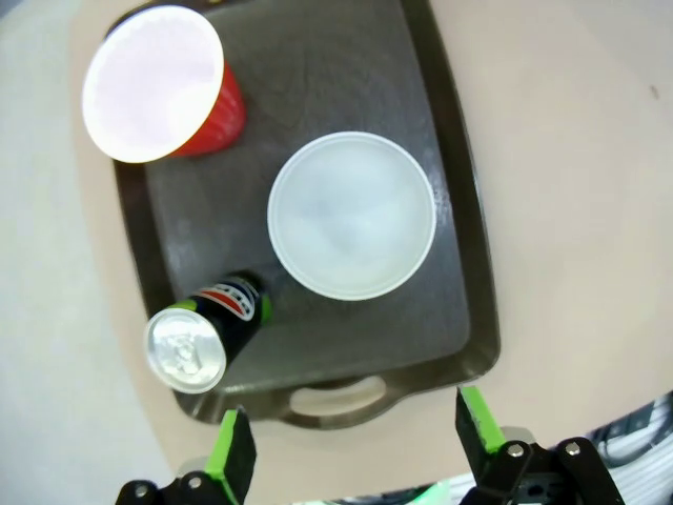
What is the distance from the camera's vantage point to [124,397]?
327mm

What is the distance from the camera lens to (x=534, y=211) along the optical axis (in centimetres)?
30.0

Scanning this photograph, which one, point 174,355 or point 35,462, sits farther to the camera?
point 35,462

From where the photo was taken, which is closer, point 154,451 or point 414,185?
point 414,185

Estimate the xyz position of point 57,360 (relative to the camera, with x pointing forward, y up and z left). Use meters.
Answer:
(0.317, -0.103, 0.281)

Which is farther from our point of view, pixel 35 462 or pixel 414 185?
pixel 35 462

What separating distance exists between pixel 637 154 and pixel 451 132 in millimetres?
224

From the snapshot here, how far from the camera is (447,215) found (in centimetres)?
29.4

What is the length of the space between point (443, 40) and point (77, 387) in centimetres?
48.3

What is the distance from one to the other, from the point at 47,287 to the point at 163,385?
0.153 metres

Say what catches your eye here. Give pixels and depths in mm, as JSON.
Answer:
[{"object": "can", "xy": [194, 341], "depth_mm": 203}, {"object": "bowl", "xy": [351, 214], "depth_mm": 274}, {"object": "cup", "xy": [159, 84], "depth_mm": 181}]

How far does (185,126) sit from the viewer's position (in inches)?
7.31

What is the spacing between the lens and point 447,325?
0.309 m

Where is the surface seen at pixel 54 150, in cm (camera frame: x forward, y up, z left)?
(28.5, 10.4, 25.9)

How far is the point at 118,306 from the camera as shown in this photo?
12.29 inches

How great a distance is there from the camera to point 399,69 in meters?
0.276

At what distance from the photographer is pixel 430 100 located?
0.913 ft

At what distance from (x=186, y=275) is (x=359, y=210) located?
154 mm
